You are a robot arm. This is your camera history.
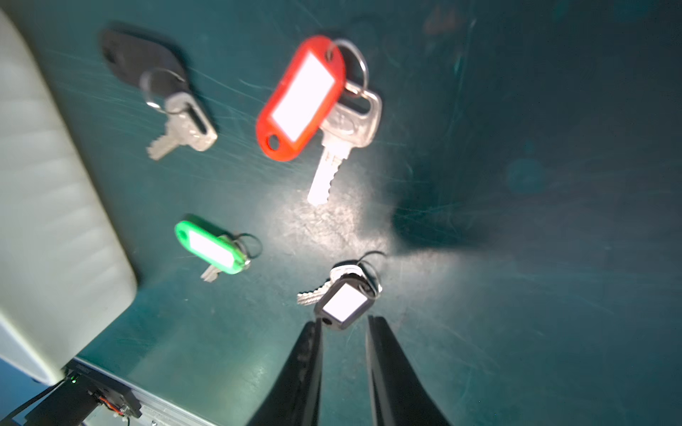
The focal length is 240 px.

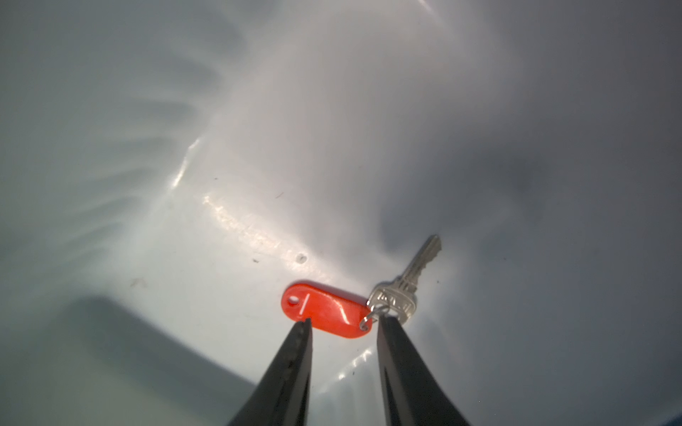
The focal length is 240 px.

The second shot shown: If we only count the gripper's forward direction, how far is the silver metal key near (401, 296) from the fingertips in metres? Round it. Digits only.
0.03
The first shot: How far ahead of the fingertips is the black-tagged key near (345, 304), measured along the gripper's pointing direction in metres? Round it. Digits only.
0.03
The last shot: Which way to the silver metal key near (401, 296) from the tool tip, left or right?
right
